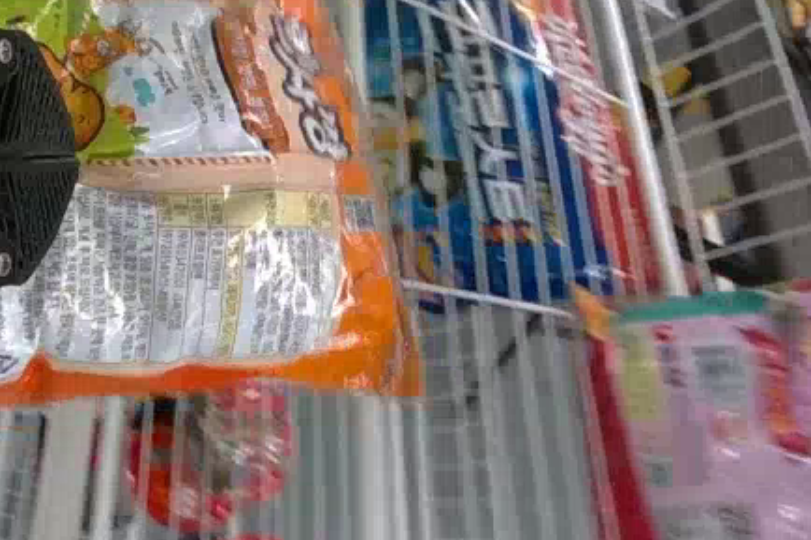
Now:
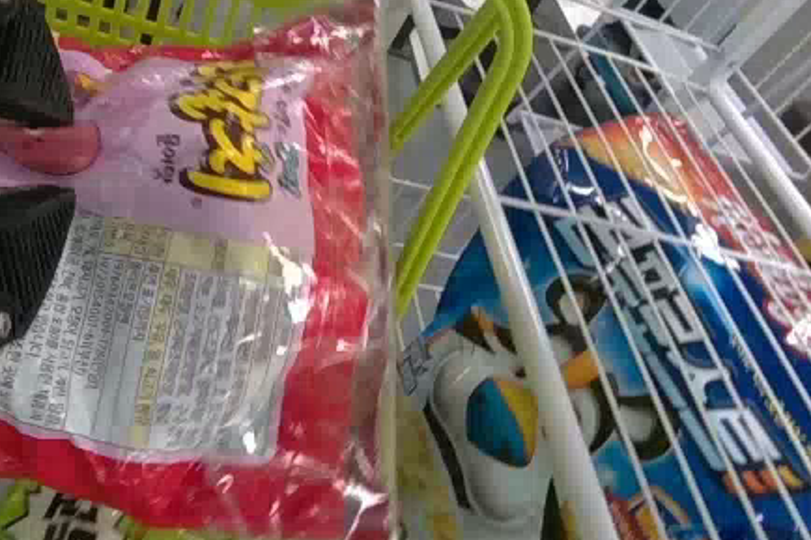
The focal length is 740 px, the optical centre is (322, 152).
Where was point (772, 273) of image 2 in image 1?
[571, 86]
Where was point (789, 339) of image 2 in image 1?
[565, 137]
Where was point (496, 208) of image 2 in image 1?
out of view
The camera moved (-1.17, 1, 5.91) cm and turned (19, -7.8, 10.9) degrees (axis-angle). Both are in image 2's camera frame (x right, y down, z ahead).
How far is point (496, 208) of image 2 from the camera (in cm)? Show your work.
In image 1: out of view, so can't triangulate
Depth by eye ≈ 31.7 cm
